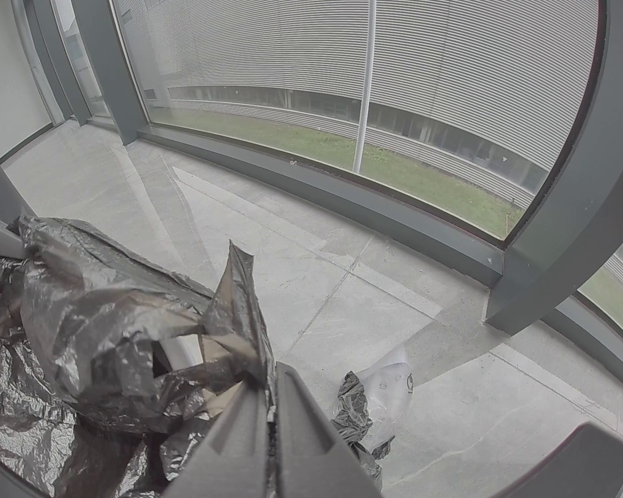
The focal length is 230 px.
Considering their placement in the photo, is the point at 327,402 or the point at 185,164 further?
the point at 185,164

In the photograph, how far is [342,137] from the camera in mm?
464

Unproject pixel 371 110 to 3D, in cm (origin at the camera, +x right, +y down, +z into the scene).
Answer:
(12.1, -25.9, 39.5)

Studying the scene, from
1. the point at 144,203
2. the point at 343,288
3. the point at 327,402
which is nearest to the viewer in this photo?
the point at 327,402

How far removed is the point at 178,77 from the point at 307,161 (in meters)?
0.557

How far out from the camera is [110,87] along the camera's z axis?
0.608 m

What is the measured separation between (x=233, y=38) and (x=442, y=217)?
2.015 feet

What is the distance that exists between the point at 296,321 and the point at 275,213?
249 millimetres

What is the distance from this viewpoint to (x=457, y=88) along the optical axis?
292 mm

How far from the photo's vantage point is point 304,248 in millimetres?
432

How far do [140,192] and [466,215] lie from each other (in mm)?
828

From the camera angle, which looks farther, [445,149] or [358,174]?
[358,174]

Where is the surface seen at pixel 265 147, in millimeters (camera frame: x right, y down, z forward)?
(-119, -280, 588)

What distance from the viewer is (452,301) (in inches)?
14.38

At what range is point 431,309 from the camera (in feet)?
1.172

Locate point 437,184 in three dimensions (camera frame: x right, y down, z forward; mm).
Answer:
(246, -121, 416)

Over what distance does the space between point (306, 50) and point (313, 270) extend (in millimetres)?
428

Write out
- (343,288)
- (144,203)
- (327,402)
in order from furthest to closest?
(144,203), (343,288), (327,402)

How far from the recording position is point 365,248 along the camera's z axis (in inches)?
17.20

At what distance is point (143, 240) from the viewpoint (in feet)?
1.419

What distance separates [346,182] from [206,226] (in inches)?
12.73

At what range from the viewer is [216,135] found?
666 mm
